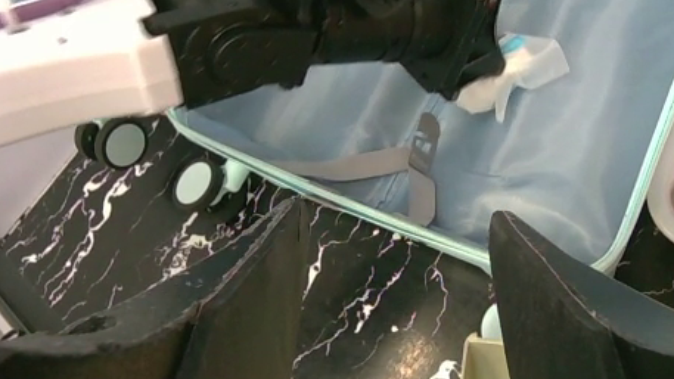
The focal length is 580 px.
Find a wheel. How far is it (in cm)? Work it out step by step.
Location: (121, 137)
Edge pixels: (95, 143), (146, 143)
Apparent size = 146 − 95 = 51 px
Actual size ≈ 5.3 cm
Depth = focal length × actual size / apparent size = 580 × 5.3 / 51 = 60.3 cm
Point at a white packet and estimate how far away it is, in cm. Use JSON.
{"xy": [534, 59], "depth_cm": 49.5}
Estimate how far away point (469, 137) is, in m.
0.530
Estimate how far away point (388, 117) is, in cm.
56.7
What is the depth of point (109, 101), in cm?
26.4
